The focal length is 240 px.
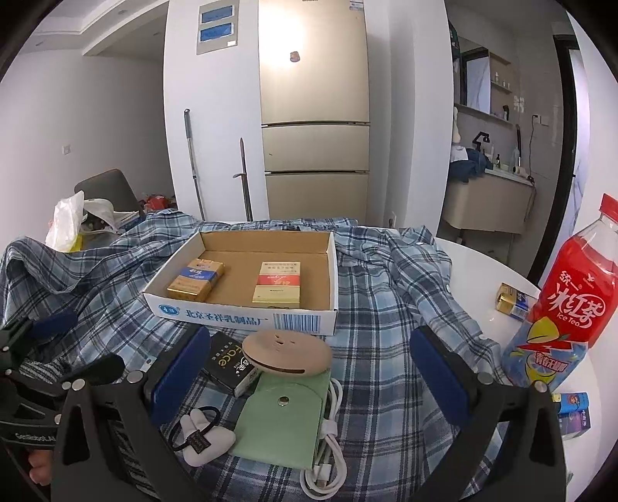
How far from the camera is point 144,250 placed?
39.1cm

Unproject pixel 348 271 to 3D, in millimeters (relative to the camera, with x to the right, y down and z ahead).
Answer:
(61, 20, 358)

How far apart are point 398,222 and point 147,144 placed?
331.7cm

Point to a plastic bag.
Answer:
(65, 224)

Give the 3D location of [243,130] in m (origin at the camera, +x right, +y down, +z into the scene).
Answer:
(-0.453, -0.895, 1.458)

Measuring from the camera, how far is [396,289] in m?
0.306

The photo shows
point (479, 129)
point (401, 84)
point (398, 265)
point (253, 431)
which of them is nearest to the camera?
point (253, 431)

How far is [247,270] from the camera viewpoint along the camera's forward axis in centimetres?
36.2

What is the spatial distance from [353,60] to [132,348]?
1.261 metres

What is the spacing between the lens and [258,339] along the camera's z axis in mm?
203

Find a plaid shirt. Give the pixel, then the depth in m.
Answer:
(386, 309), 0.283 m

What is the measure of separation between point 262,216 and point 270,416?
1730mm

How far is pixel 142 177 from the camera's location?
2555mm

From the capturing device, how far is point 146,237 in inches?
16.95

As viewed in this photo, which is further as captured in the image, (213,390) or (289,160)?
(289,160)

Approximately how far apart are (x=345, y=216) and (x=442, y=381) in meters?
1.200

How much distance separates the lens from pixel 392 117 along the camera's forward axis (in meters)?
1.332

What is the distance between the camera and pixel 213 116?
1.396m

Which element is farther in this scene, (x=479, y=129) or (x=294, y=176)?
(x=479, y=129)
